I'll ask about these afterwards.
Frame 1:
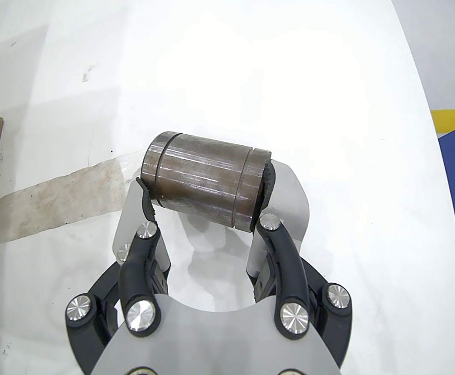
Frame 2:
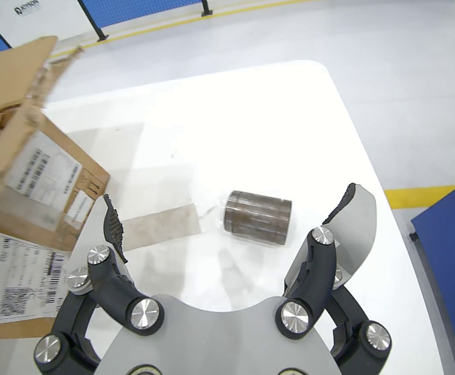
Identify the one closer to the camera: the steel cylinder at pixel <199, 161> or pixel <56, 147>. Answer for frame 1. The steel cylinder at pixel <199, 161>, by the look of it.
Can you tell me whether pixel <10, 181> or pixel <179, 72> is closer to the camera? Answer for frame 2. Pixel <10, 181> is closer to the camera.
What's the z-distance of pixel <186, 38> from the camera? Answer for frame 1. About 192 mm from the camera.
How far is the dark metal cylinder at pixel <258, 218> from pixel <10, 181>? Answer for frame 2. Looks like 268 mm.
